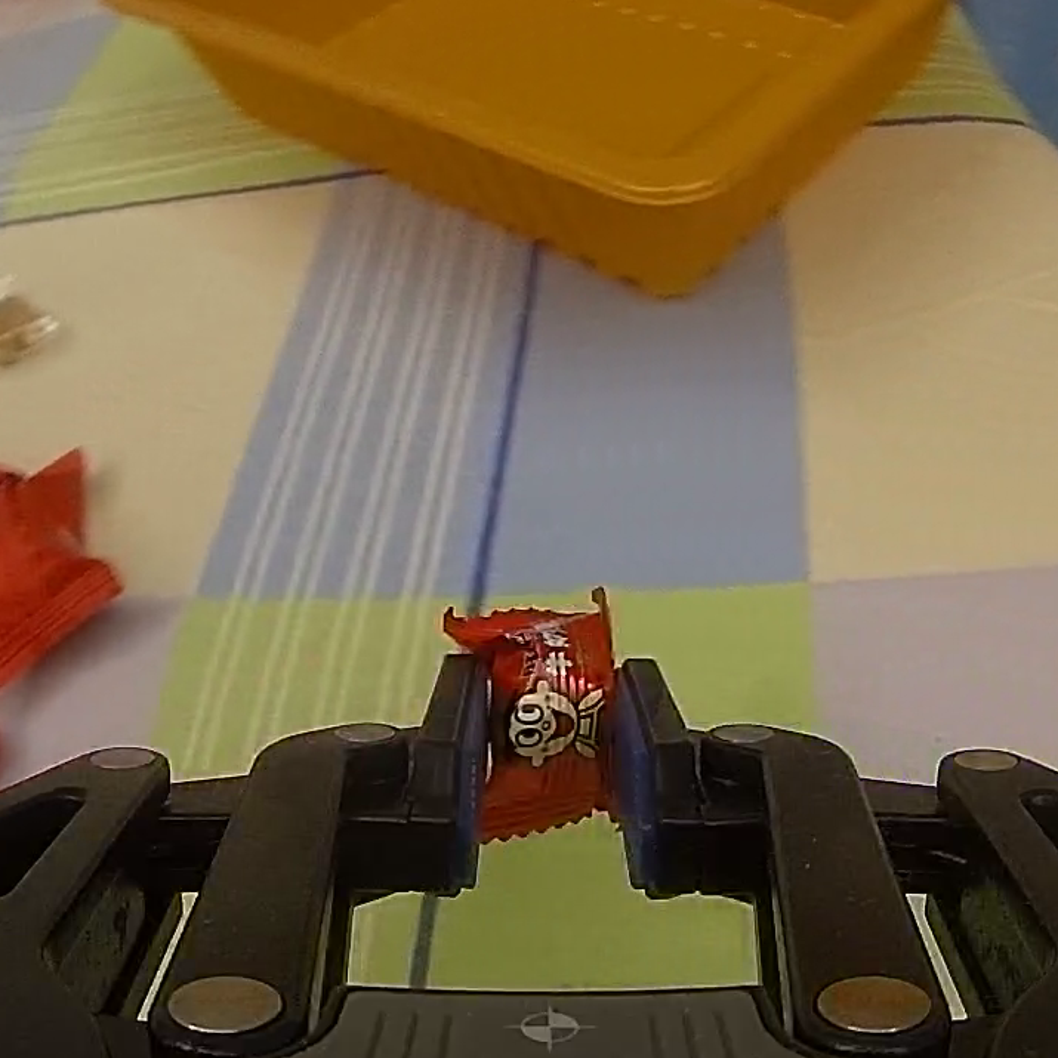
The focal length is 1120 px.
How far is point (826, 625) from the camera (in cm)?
23.6
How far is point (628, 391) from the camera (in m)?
0.29
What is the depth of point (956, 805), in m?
0.08
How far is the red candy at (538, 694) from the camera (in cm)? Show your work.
Actual span ≈ 2.9 cm
Opposite edges: (524, 609), (560, 825)
Apparent span = √((560 − 524)² + (825 − 609)²) = 219 px
Depth = focal length × actual span ÷ apparent span = 1120 × 2.9 ÷ 219 = 14.8 cm
